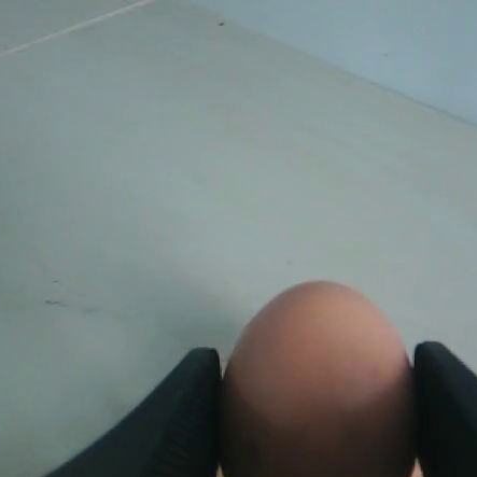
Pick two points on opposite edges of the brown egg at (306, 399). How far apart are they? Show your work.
True size ≈ 3.8 cm
Endpoints: (222, 399), (412, 399)
Size in pixels = 412 − 222 = 190 px
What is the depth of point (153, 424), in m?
0.085
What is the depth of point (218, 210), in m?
0.400
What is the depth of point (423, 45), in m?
0.462
